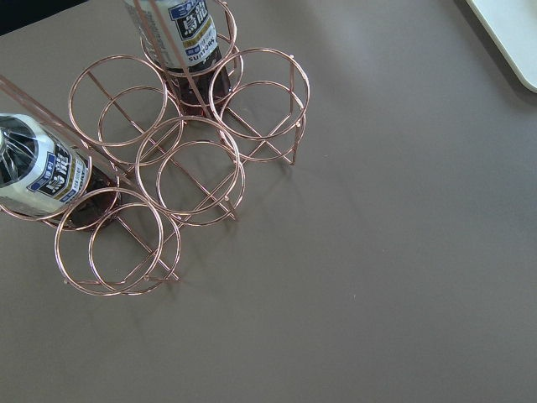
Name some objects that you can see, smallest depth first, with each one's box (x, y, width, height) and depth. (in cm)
copper wire bottle holder: [0, 0, 310, 296], 43.2 cm
white tray: [467, 0, 70, 92], 47.3 cm

